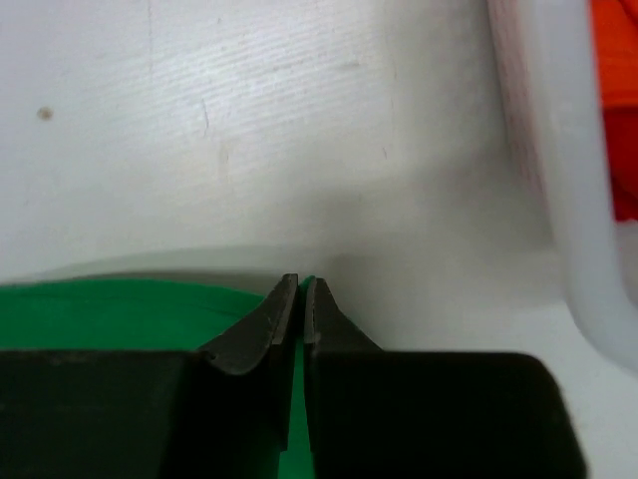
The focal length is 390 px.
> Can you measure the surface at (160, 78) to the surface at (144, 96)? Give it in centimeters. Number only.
1.2
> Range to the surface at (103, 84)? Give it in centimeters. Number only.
18.4
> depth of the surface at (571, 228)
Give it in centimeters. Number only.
10.0
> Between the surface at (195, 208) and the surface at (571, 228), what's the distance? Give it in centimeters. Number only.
16.1
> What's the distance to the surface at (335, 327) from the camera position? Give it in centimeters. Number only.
9.7
